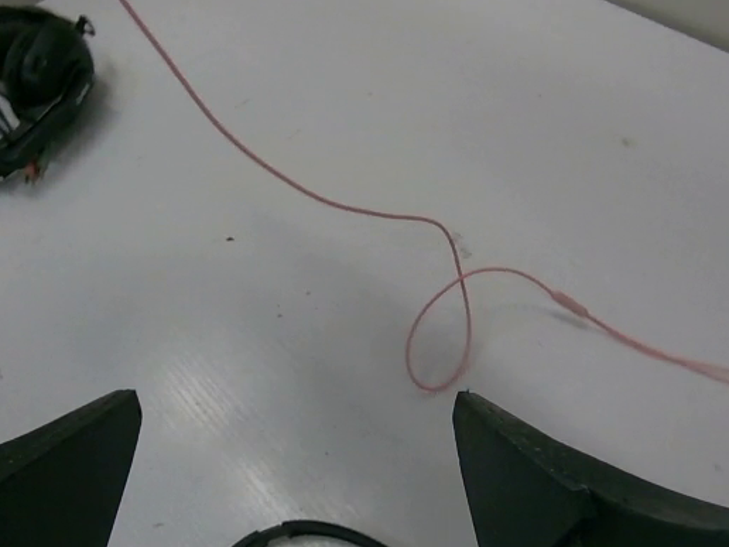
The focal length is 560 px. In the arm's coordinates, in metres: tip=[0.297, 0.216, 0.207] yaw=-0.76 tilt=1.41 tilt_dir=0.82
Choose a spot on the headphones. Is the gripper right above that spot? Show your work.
Headphones: at (30, 48)
Where the gripper would land: (337, 533)
Offset right in the picture ≈ -0.238 m
Offset up in the picture ≈ 0.365 m
Picture right, in the arm's axes = (cos(yaw), sin(yaw)) = (cos(-0.76), sin(-0.76)) = (0.725, -0.689)
Picture up, in the arm's axes = (-sin(yaw), cos(yaw)) = (0.689, 0.725)
Move = offset right × picture right + offset up × picture up = -0.238 × (0.725, -0.689) + 0.365 × (0.689, 0.725) = (0.079, 0.429) m
New position = tip + move = (0.297, 0.216) + (0.079, 0.429) = (0.376, 0.645) m
Length of the move = √(0.079² + 0.429²) = 0.436 m
Lined up (within 0.02 m)? 0.436 ≥ 0.02, so no
